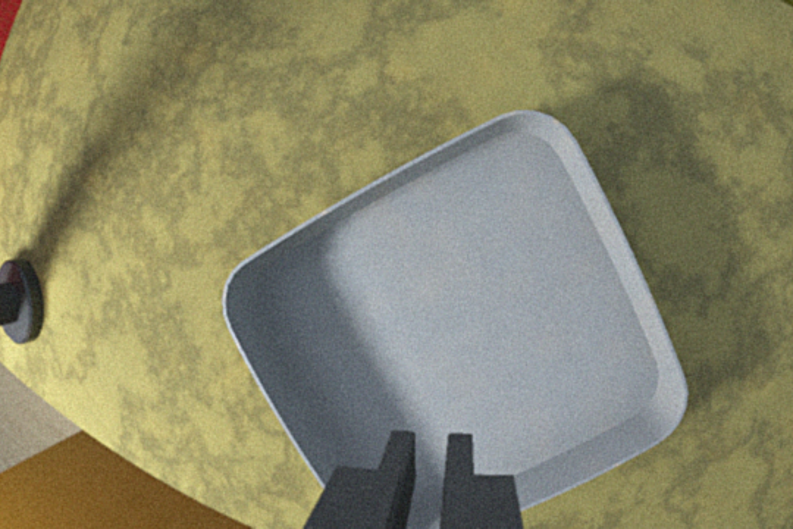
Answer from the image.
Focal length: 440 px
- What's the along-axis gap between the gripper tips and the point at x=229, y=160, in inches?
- Approximately 5.7 inches.
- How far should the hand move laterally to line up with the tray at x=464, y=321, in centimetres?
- 1.2 centimetres to the right.
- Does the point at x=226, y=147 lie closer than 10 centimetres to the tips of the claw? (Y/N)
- N.
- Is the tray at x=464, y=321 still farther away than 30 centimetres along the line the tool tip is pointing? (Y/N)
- N.
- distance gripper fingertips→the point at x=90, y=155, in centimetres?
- Approximately 39.2 centimetres.
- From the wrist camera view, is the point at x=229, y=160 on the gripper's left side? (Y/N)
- Y.
